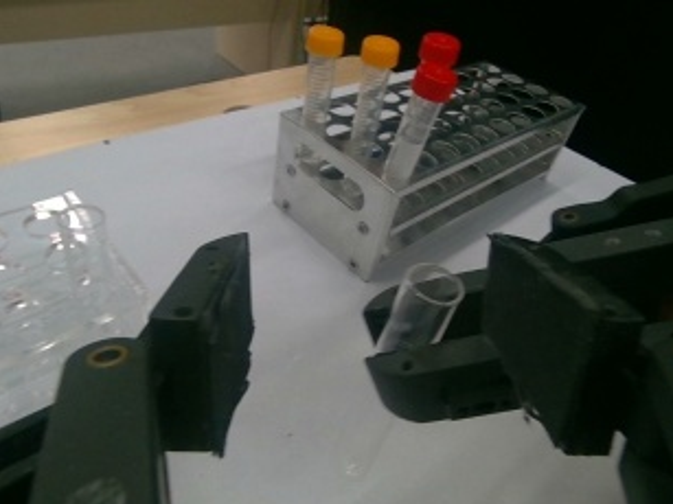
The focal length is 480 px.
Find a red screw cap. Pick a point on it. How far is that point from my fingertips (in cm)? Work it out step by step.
Where the fingertips would meet: at (361, 271), depth ≈ 11.2 cm
Red screw cap: at (435, 82), depth ≈ 22.9 cm
Forward = object depth - fingertip depth = 22.9 - 11.2 = 11.7 cm
Right of the fingertips ≈ 4.6 cm
Down from the fingertips ≈ -8.9 cm
Straight-line distance = sqrt(forward^2 + right^2 + down^2) = sqrt(11.7^2 + 4.6^2 + (-8.9)^2) = 15.4 cm
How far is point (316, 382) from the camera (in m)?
0.252
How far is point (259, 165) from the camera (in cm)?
39.2
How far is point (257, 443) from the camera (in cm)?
22.3
